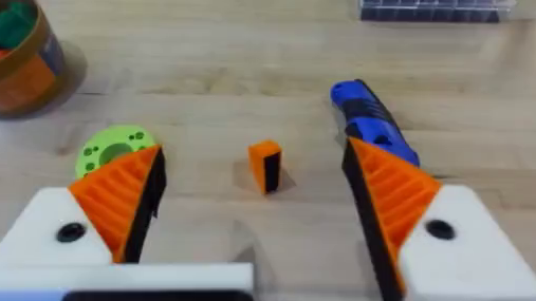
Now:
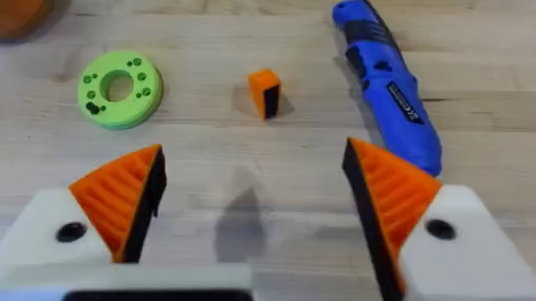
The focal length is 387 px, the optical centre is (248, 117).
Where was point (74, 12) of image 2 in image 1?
[83, 91]
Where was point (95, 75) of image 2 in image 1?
[96, 148]
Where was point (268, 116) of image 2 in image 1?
[268, 190]
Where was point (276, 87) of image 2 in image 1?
[276, 155]
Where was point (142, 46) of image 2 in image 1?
[145, 123]
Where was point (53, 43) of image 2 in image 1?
[59, 119]
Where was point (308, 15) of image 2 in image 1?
[307, 96]
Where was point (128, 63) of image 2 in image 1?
[130, 137]
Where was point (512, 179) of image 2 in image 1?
[531, 261]
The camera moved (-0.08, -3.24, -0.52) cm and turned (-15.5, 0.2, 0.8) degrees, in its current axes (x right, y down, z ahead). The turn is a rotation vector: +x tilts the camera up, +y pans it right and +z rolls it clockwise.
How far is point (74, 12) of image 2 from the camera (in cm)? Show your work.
Match in image 1: (83, 91)
Lens distortion: small
Corrected for the turn = (83, 91) rotated by (15.5, -0.2, -0.8) degrees = (71, -16)
Parallax in y = -16 - 12 = -28 px
Pixels from centre = -16 - 117 = -133 px
Depth = (focal length * move down - pixels from centre * move ahead) / parallax = (387 * (-3.24) - (-133) * (-0.52)) / (-28) = (-1253.88 - 69.16) / (-28) = -1323.04 / (-28) = 47.3 cm
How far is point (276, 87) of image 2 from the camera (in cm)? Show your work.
Match in image 1: (276, 155)
Lens distortion: small
Corrected for the turn = (276, 155) rotated by (15.5, -0.2, -0.8) degrees = (275, 49)
Parallax in y = 49 - 87 = -38 px
Pixels from centre = 49 - 117 = -68 px
Depth = (focal length * move down - pixels from centre * move ahead) / parallax = (387 * (-3.24) - (-68) * (-0.52)) / (-38) = (-1253.88 - 35.36) / (-38) = -1289.24 / (-38) = 33.9 cm
